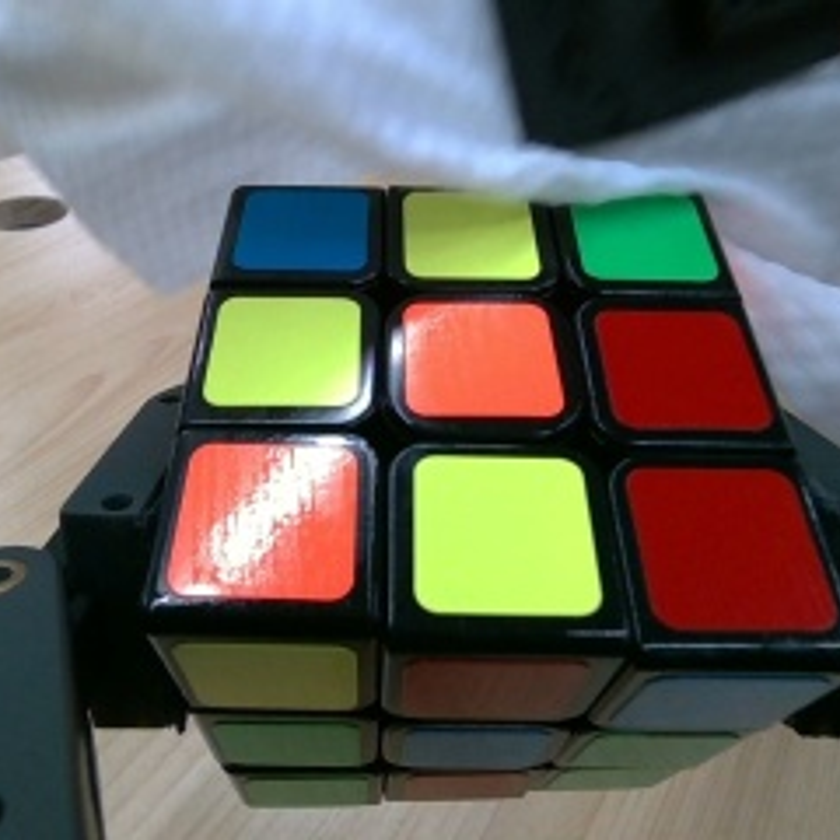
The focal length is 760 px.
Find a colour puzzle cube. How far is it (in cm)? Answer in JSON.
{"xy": [495, 593], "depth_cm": 6.4}
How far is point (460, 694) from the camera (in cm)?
7.0
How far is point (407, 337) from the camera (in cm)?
8.1
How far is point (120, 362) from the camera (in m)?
0.319
